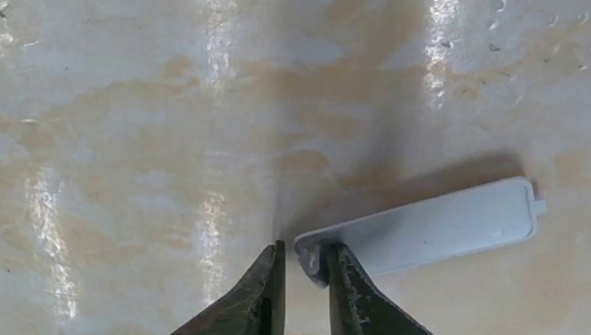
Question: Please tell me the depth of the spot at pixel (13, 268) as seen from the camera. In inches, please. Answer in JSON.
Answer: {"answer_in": 6.5}

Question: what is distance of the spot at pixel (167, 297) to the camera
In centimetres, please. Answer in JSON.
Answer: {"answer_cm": 16.8}

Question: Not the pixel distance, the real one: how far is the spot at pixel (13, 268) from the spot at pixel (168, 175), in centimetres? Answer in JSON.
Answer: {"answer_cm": 6.5}

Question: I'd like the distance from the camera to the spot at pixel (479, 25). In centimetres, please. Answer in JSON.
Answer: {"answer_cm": 11.0}

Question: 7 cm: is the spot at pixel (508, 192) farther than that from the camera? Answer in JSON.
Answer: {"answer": true}

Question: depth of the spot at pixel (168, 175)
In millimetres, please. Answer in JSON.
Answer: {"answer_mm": 140}

